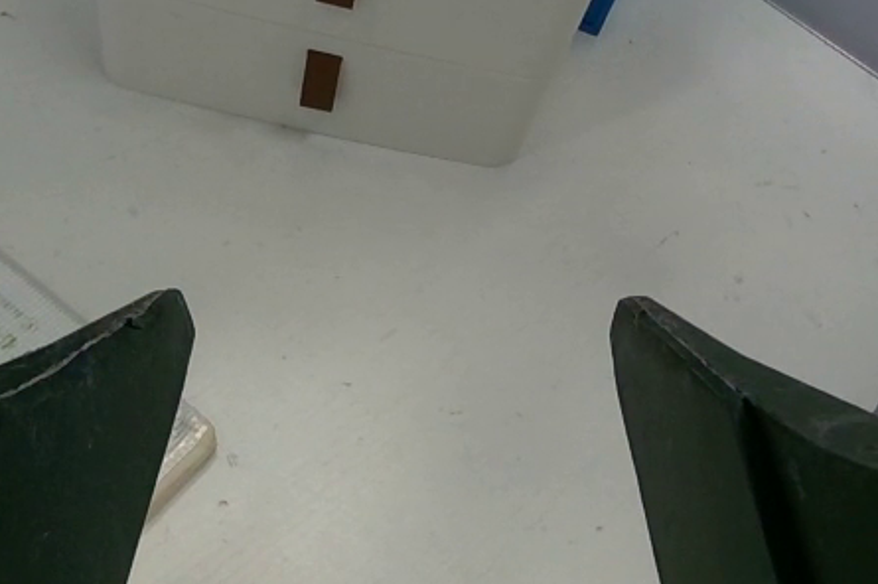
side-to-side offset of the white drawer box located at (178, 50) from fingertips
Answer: left: 13.9 centimetres
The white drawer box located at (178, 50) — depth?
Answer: 44.6 centimetres
